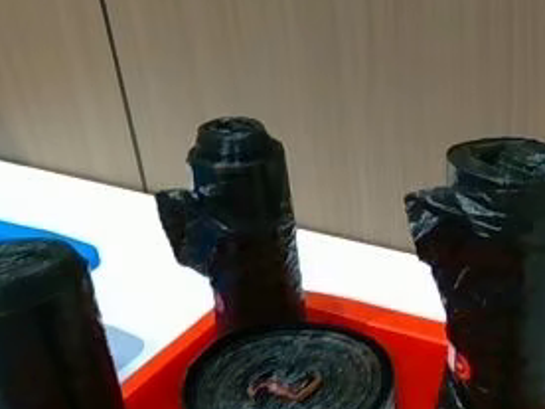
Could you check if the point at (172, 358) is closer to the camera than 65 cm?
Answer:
yes
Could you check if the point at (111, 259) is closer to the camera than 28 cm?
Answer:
no
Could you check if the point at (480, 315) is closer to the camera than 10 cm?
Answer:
no
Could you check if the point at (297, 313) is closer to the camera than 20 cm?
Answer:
no
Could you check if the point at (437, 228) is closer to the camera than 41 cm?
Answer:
yes
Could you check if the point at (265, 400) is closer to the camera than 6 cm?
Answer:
no
